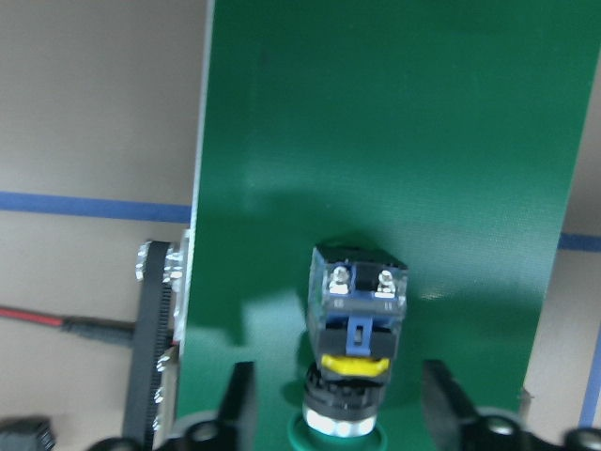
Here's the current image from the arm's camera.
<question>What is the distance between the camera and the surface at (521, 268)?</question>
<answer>around 0.178 m</answer>
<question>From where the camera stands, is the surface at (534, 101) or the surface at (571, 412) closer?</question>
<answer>the surface at (534, 101)</answer>
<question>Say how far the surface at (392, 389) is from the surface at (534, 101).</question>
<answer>around 0.130 m</answer>
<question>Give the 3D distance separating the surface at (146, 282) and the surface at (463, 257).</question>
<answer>around 0.140 m</answer>
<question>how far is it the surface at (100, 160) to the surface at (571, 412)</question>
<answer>around 0.326 m</answer>
